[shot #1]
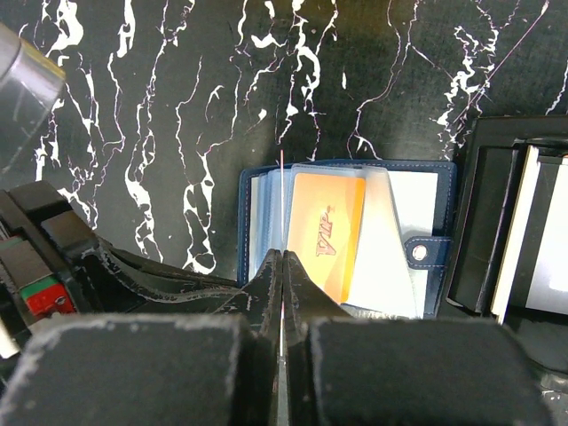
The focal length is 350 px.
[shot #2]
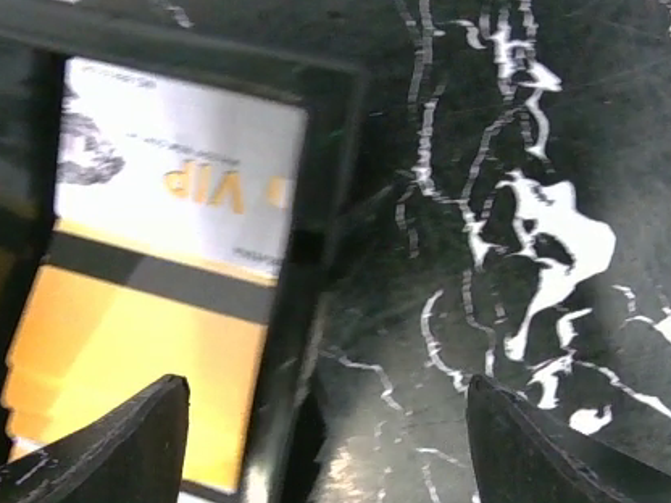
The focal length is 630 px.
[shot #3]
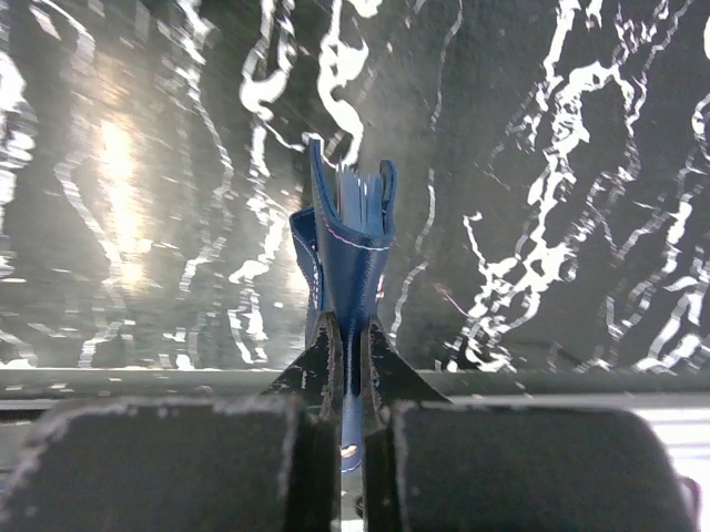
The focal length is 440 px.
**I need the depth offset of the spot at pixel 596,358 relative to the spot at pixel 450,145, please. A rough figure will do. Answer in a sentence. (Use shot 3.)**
The gap is 9 cm.

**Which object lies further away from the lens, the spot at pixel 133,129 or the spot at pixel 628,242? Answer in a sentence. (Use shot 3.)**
The spot at pixel 628,242 lies farther out.

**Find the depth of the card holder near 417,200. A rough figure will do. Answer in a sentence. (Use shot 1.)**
Its depth is about 22 cm.

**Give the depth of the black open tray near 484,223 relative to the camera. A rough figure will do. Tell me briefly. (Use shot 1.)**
19 cm or so.

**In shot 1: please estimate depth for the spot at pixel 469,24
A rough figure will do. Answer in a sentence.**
It's 20 cm away.

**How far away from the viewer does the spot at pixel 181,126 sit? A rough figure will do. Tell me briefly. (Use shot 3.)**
Roughly 23 cm from the viewpoint.

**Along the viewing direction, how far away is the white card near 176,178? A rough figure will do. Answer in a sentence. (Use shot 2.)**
It's 20 cm away.

